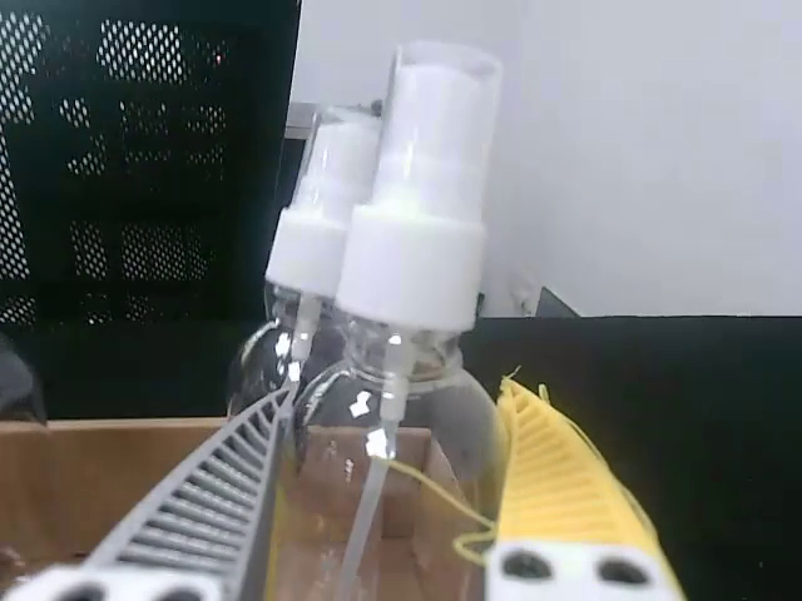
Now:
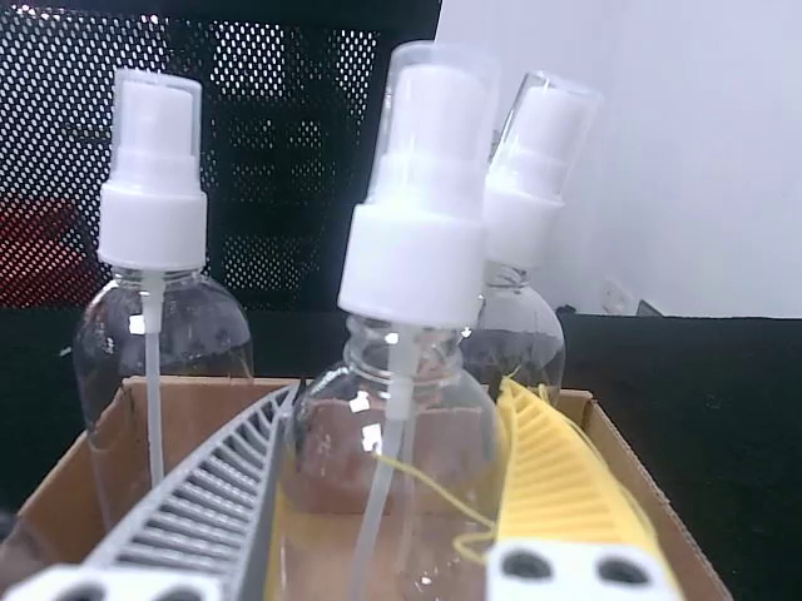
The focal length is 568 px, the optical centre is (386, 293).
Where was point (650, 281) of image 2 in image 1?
[552, 268]
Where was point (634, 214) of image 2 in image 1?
[537, 205]
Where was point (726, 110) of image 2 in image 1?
[618, 107]
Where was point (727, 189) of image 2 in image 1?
[618, 182]
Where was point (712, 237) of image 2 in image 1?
[605, 227]
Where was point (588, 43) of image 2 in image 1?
[493, 35]
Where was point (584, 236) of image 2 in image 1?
[492, 224]
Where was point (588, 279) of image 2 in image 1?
[496, 267]
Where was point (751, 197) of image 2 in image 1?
[639, 190]
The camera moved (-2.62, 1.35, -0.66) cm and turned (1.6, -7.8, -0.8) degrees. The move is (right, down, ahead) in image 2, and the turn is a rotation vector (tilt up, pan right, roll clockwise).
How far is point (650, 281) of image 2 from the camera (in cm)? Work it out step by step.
Match in image 1: (552, 268)
Lens distortion: small
Without the rotation = (552, 268) rotated by (-1.6, 7.8, 0.8) degrees = (640, 286)
Disparity in x = 640 - 650 = -10 px
Pixels from centre = 640 - 386 = 254 px
Depth = (focal length * move right - pixels from centre * move ahead) / disparity = (568 * (-2.62) - 254 * (-0.66)) / (-10) = (-1488.16 - (-167.64)) / (-10) = -1320.52 / (-10) = 132.1 cm
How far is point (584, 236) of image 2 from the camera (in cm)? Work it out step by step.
Match in image 1: (492, 224)
Lens distortion: small
Without the rotation = (492, 224) rotated by (-1.6, 7.8, 0.8) degrees = (575, 240)
Disparity in x = 575 - 584 = -9 px, too small to triangulate
Depth by eye ~ 160.8 cm
